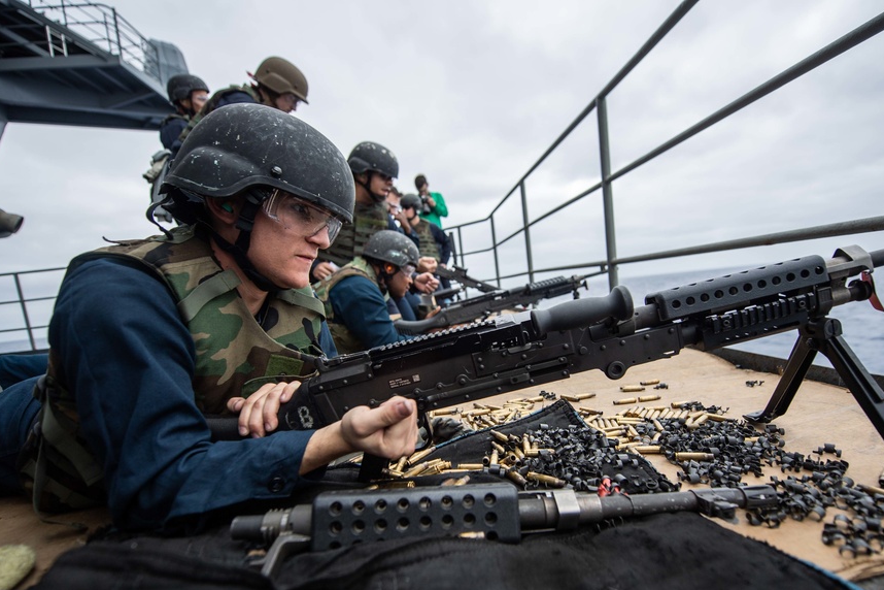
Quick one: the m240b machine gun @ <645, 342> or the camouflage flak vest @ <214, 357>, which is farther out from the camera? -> The m240b machine gun.
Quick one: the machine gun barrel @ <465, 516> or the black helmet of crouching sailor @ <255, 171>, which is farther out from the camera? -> The black helmet of crouching sailor.
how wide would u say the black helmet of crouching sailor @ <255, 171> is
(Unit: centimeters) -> 25.3 centimeters.
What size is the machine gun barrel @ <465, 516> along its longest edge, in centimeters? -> 57.6 centimeters.
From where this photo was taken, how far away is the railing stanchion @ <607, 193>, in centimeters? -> 171.6 centimeters.
